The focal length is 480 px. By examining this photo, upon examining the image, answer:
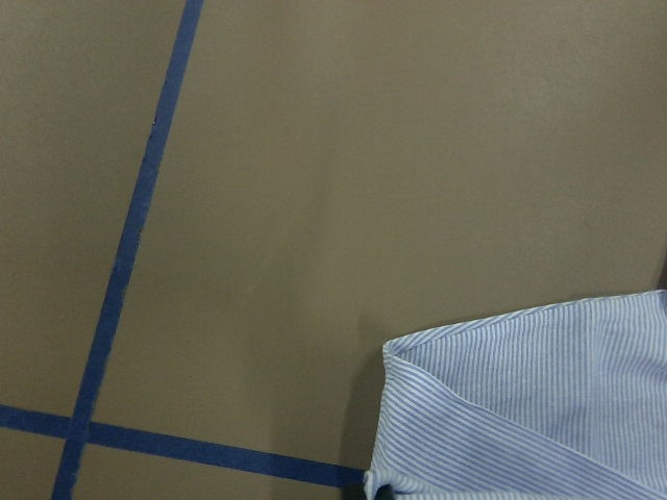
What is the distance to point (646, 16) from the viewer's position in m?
0.295

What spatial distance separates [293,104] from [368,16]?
0.236 feet

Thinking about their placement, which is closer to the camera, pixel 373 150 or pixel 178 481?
pixel 178 481

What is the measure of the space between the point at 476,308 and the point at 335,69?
0.154m

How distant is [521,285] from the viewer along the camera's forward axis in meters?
0.256

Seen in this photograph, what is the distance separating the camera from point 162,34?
0.275 meters

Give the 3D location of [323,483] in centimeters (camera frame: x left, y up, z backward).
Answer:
(0.5, -11.0, -23.1)

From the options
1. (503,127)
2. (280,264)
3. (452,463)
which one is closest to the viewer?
(452,463)

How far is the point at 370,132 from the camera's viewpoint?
26.9 centimetres

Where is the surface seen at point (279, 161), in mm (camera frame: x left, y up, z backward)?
(29, 49, -263)

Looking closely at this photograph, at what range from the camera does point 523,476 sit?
230mm

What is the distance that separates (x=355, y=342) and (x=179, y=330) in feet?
0.289

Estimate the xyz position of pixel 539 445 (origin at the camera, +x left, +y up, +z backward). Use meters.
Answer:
(-0.099, -0.093, -0.233)

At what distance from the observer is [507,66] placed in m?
0.282

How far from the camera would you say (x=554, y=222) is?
263mm

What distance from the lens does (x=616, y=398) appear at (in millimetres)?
243

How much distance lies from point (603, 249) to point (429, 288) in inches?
3.86

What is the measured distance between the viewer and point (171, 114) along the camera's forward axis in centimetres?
26.5

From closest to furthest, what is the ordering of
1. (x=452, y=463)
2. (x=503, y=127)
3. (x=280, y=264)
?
1. (x=452, y=463)
2. (x=280, y=264)
3. (x=503, y=127)

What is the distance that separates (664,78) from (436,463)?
0.843ft

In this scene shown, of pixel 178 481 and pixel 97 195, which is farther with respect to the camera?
pixel 97 195

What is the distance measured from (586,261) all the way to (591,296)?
18 mm
